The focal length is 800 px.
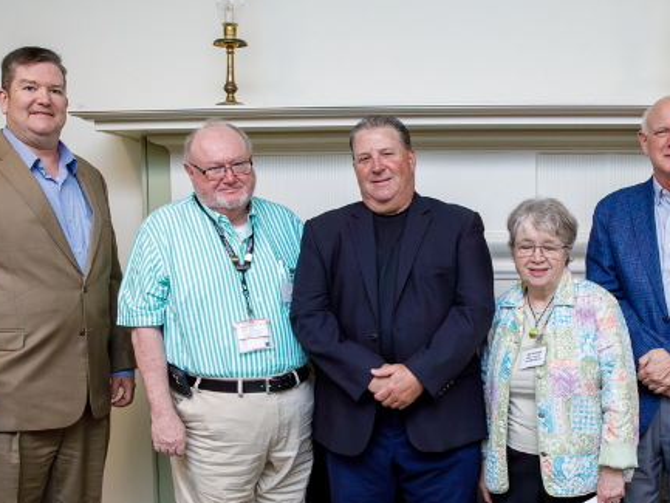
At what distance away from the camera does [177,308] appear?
241 cm

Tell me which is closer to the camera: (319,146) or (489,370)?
(489,370)

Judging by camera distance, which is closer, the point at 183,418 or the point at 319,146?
the point at 183,418

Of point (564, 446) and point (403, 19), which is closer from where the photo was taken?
point (564, 446)

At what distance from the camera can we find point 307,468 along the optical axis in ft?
8.32

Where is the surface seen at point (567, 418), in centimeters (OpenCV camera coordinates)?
(62, 45, 207)

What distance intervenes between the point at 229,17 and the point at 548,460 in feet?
6.31

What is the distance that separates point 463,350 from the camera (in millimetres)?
2205

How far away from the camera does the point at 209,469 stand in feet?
7.85

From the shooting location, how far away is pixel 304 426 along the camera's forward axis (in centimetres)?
246

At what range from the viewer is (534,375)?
2.13 metres

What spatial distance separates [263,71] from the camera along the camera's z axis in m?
3.25

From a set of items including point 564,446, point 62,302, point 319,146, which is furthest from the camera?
point 319,146

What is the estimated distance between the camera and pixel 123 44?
3.34 meters

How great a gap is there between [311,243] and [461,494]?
2.83 feet

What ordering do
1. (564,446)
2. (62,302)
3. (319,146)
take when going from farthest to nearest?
(319,146) > (62,302) > (564,446)

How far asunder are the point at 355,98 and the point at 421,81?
10.4 inches

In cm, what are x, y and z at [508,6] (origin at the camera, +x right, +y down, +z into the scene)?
(66, -92, 309)

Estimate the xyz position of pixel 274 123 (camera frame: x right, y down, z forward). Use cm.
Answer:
(-20, -44, 290)

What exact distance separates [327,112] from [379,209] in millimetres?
582

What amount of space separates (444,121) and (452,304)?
0.78 m

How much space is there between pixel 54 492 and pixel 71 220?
85cm

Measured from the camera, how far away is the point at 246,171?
2.42 m
